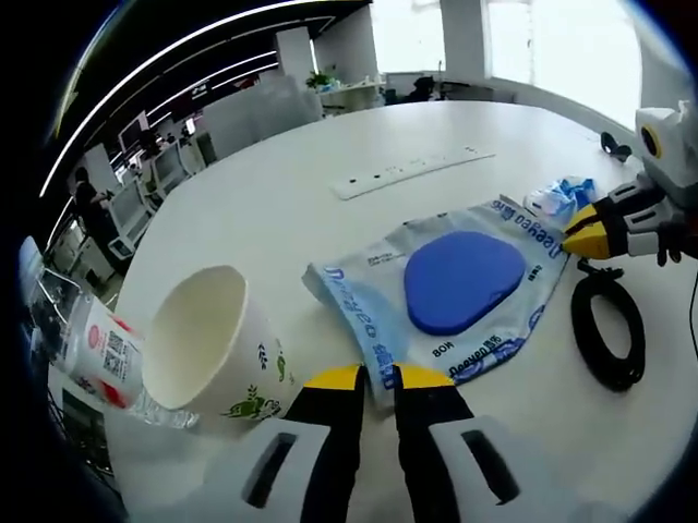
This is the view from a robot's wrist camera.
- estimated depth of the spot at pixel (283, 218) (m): 0.262
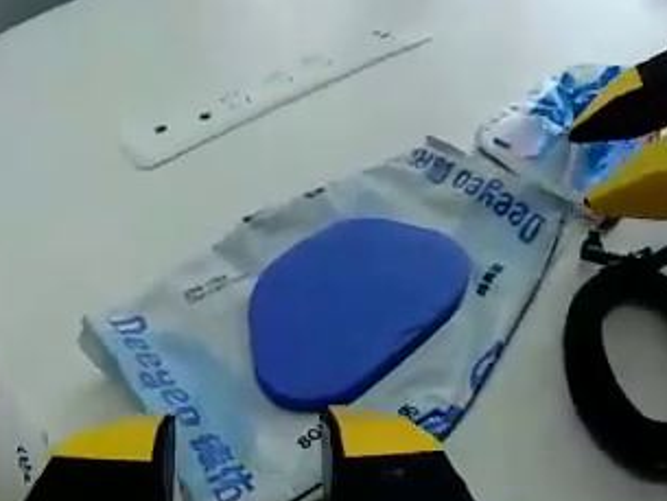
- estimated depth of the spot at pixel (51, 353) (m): 0.191
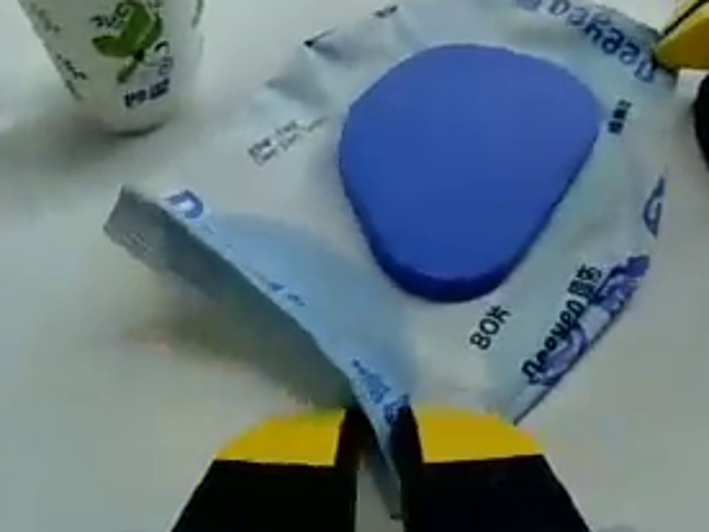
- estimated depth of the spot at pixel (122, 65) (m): 0.151
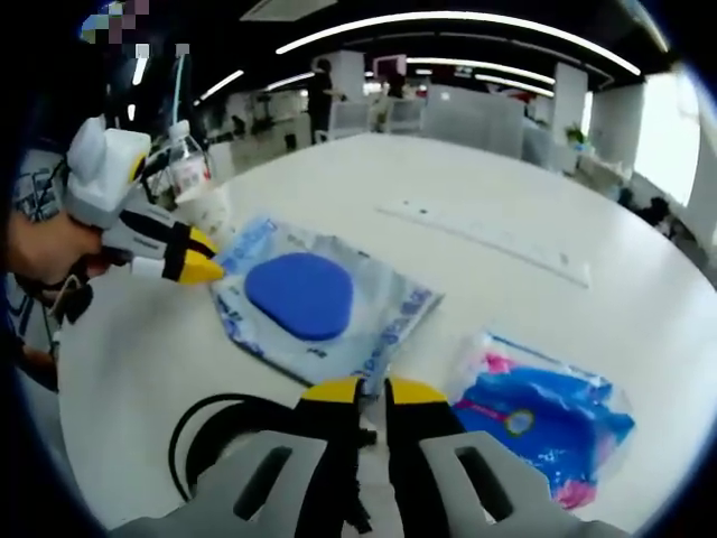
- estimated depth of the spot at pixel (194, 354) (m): 0.149
